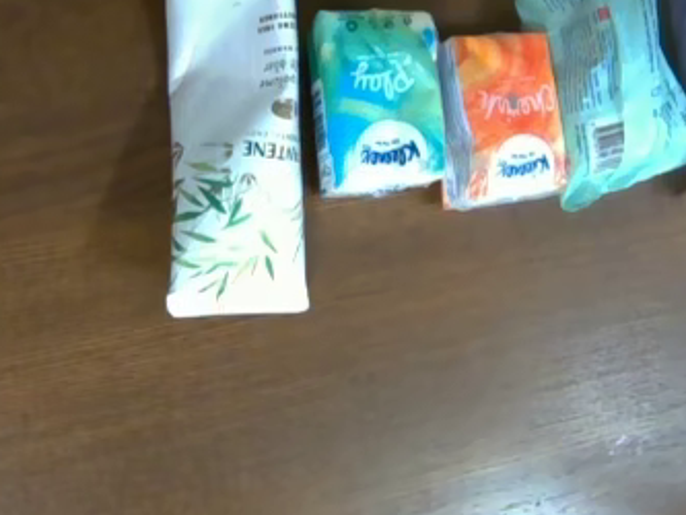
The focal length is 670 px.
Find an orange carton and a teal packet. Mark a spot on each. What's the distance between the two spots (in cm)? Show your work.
Orange carton: pixel (505, 165), depth ≈ 29.8 cm
Teal packet: pixel (378, 108), depth ≈ 28.4 cm
Difference in the image plane ≈ 6.3 cm
Depth difference = 29.8 - 28.4 = 1.4 cm
Distance = √(difference in the image plane² + depth difference²) = √(6.3² + 1.4²) = 6.5 cm
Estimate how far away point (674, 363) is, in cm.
36.6
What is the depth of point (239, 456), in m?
0.317
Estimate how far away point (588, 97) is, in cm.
30.4
